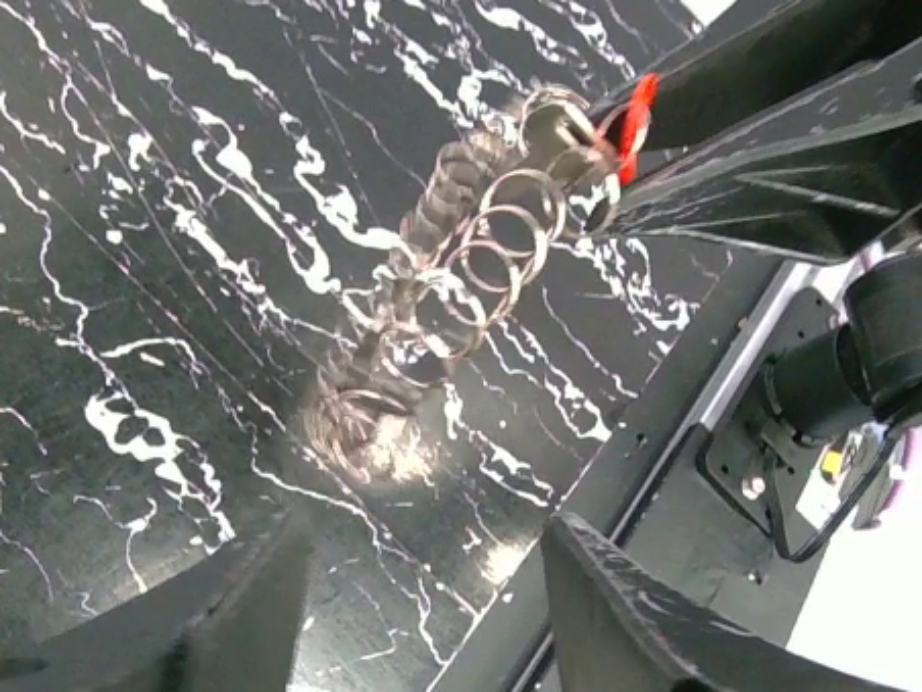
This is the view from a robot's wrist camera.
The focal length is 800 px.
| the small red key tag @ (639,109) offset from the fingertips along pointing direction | 11 centimetres. |
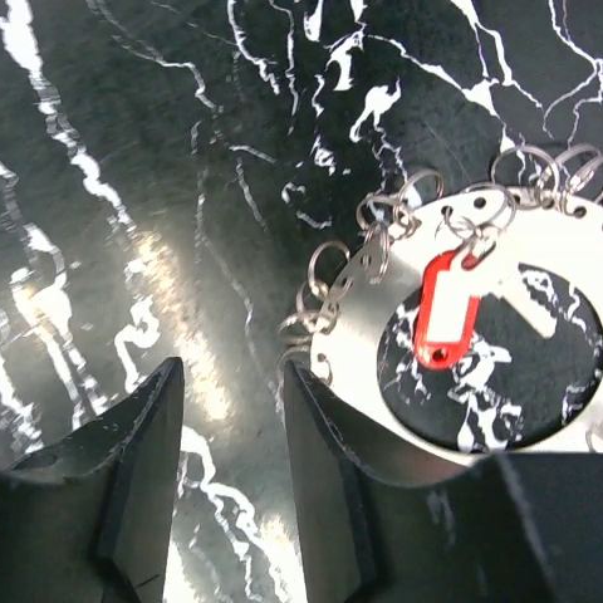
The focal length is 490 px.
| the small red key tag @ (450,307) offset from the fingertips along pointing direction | 4 centimetres. |
